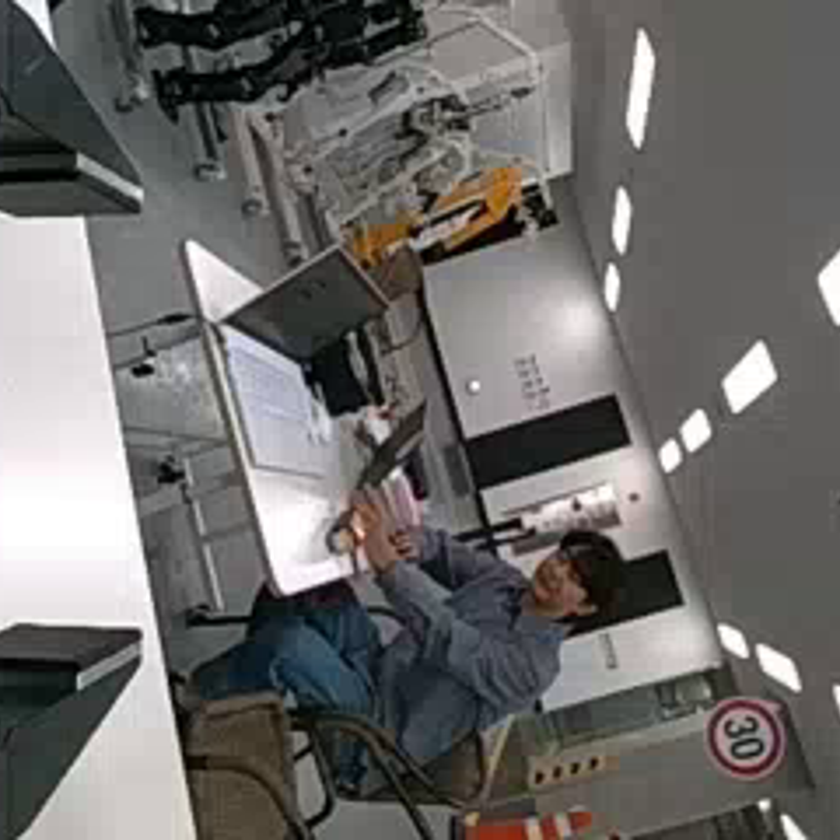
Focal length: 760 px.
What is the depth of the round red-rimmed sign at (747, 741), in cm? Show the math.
Actual size ~ 45.5 cm
Endpoints: (747, 698), (747, 778)
Size in pixels = 778 - 698 = 80 px
Depth = focal length * actual size / size in pixels = 760 * 45.5 / 80 = 432.2 cm
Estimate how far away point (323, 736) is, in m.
1.778
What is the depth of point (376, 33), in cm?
336.6
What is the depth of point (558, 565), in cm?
189.0
